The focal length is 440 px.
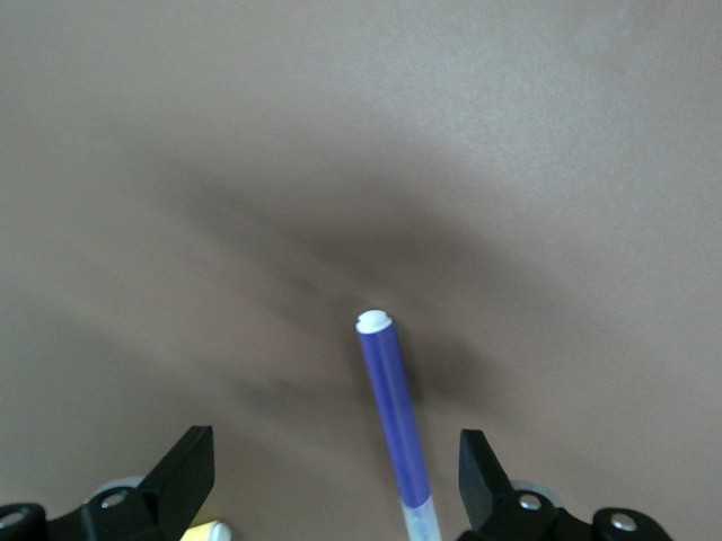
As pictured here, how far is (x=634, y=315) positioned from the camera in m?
0.18

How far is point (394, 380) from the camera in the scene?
19.7cm

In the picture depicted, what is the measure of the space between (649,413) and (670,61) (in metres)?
0.14

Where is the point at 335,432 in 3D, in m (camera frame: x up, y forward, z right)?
(-0.077, 0.214, -0.014)

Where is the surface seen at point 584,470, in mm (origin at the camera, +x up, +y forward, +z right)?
(-91, 203, 103)

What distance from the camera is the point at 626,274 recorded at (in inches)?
6.89

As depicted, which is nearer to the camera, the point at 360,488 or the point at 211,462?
the point at 211,462

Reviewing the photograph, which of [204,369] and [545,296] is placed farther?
[204,369]

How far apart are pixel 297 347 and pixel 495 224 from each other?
4.09 inches

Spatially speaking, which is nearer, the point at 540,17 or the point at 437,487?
the point at 540,17

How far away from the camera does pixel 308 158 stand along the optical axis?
0.584ft

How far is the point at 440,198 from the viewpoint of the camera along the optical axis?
17.6 centimetres

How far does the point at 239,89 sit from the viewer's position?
17.4 centimetres

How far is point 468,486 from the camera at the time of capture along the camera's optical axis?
0.14 metres

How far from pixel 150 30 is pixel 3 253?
130mm

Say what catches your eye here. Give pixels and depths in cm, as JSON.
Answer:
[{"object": "pen", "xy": [393, 418], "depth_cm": 20.0}]

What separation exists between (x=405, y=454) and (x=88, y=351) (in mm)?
166

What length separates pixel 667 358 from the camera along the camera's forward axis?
182 mm
